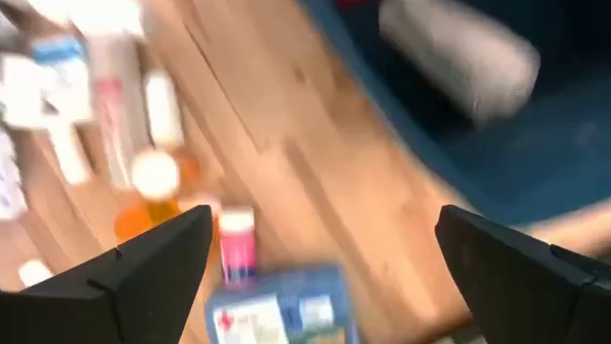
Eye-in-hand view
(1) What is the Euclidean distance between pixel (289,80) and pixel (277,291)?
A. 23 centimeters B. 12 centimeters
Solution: A
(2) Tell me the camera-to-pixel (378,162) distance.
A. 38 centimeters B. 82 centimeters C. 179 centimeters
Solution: A
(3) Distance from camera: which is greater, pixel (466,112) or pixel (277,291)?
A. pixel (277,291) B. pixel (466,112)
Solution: A
